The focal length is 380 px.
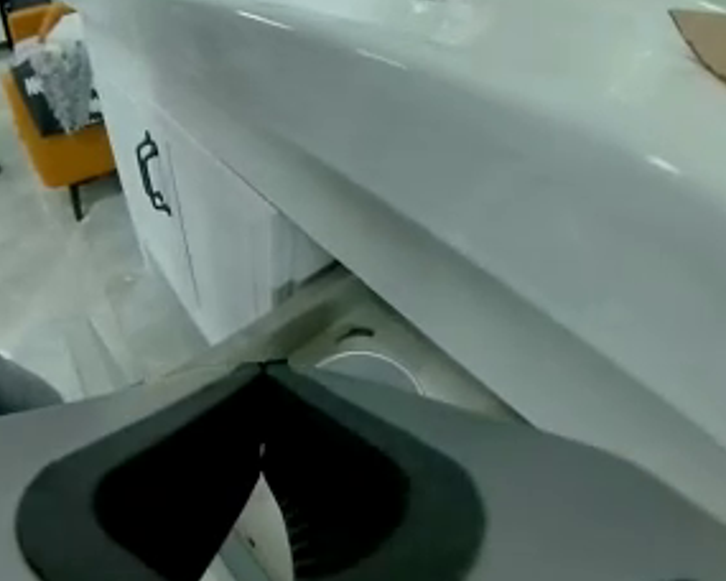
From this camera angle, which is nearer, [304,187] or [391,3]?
[304,187]

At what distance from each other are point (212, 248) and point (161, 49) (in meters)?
0.266

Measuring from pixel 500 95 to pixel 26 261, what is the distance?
4.238ft

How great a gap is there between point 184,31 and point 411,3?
0.406 meters

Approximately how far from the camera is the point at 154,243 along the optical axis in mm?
701

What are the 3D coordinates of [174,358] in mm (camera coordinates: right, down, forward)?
(-425, 176, 839)

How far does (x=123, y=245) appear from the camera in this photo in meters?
0.986

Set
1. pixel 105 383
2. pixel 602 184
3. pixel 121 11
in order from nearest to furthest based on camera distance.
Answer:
pixel 602 184, pixel 105 383, pixel 121 11

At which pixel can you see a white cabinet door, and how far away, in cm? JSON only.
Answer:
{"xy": [192, 212], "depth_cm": 42.4}

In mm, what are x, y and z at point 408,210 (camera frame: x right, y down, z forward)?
(14, -23, 113)

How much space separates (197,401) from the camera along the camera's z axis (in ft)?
0.281

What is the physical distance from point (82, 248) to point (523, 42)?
1.190m

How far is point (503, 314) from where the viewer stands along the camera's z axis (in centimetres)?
16.1

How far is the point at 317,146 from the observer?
5.03 inches

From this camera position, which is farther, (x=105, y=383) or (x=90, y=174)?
(x=90, y=174)

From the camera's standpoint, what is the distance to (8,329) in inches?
29.65

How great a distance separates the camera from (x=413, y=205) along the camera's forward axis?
0.363 feet

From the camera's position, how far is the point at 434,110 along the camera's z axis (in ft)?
0.291
